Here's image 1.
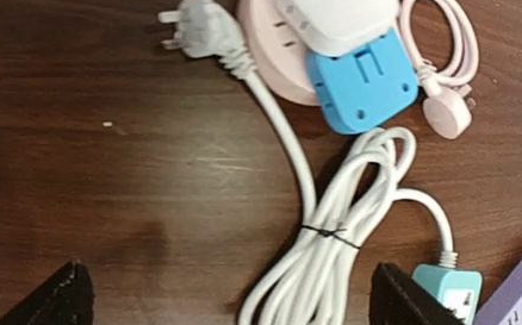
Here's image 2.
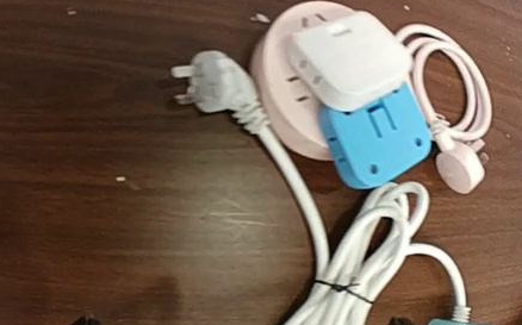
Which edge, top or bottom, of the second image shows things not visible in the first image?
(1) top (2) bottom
1
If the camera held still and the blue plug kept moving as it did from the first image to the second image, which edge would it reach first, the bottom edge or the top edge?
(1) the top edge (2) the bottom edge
2
